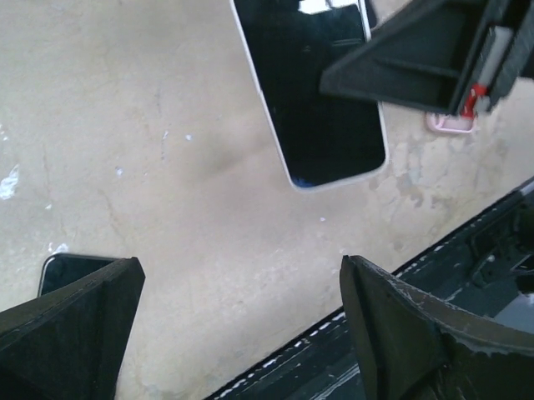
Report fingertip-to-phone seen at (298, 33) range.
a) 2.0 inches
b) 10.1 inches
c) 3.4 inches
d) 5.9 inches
d
